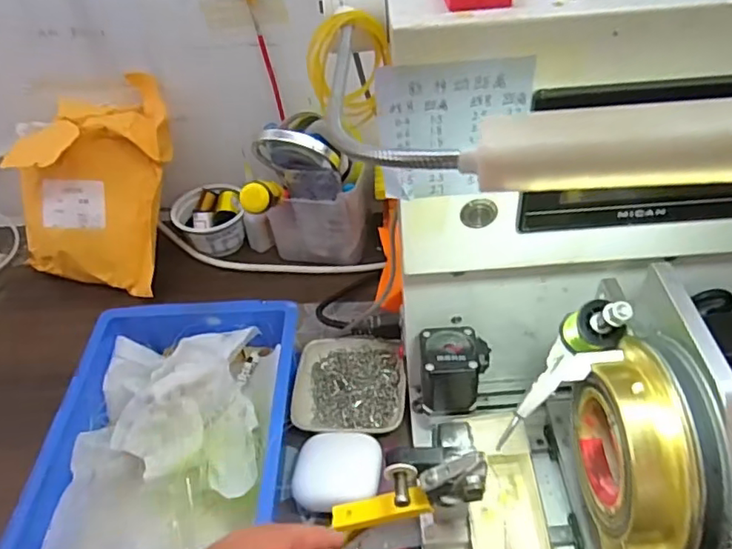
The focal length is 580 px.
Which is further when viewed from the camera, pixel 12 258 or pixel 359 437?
pixel 12 258

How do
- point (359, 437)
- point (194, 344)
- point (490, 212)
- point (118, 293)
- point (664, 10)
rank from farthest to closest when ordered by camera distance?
point (118, 293)
point (194, 344)
point (359, 437)
point (490, 212)
point (664, 10)

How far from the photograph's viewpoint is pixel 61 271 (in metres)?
0.66

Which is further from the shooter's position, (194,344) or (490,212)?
(194,344)

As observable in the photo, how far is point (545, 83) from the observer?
27.5 cm

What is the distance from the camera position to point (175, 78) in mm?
618

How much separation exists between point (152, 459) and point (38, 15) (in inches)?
17.33

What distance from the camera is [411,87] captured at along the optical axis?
0.28 meters

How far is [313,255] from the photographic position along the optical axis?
2.179 ft

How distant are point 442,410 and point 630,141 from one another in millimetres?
359

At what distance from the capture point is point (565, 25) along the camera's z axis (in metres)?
0.26

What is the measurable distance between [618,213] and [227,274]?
0.46 m

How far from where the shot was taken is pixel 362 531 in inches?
17.50

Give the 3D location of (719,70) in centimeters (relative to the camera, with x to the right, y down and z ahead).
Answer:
(16.5, -9.6, 27.2)

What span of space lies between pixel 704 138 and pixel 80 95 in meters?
0.65

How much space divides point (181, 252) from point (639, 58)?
53.8 centimetres

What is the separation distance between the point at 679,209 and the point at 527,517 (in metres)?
0.24

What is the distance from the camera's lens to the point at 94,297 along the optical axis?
67.9 cm

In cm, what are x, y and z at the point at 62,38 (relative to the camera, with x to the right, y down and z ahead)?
(-30.2, -23.5, 60.0)

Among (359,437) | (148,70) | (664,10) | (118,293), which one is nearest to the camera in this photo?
(664,10)

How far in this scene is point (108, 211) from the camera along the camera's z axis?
0.64m

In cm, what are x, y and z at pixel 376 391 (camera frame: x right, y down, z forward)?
(0.9, 10.3, 51.3)

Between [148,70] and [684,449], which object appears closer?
[684,449]
